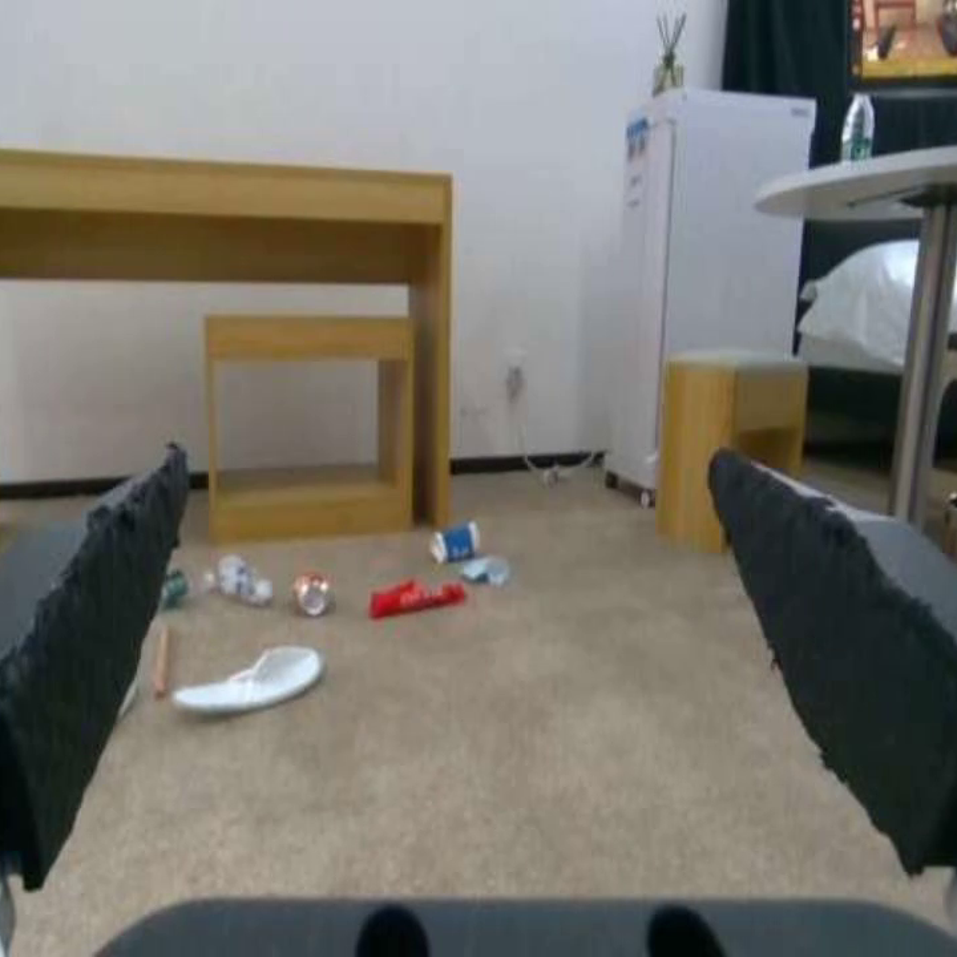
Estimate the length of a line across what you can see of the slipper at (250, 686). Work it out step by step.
Physical span: about 23.1 cm
Endpoints: (193, 711), (321, 656)
Span in the image = sqrt((321 - 193)^2 + (711 - 656)^2) = 139 px
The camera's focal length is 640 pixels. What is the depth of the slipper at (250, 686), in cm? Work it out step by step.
Distance = focal length * physical span / span in the image = 640 * 23.1 / 139 = 106.4 cm
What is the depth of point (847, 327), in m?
2.581
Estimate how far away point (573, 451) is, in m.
2.658
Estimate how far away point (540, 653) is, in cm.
123.3
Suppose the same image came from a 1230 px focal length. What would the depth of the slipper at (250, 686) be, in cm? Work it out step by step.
Distance = focal length * physical span / span in the image = 1230 * 23.1 / 139 = 204.4 cm
